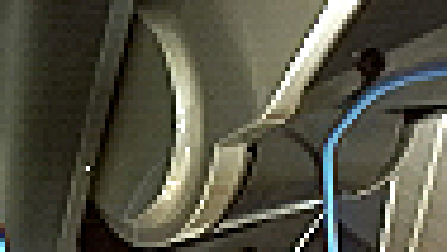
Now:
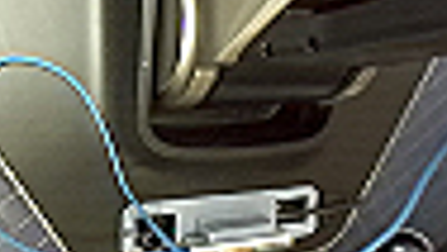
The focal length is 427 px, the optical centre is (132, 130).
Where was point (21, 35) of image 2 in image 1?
out of view
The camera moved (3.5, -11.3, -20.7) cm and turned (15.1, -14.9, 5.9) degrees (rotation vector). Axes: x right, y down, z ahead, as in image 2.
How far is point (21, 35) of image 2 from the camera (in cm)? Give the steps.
Same point in image 1: out of view, so can't triangulate
Depth by eye ≈ 35.5 cm
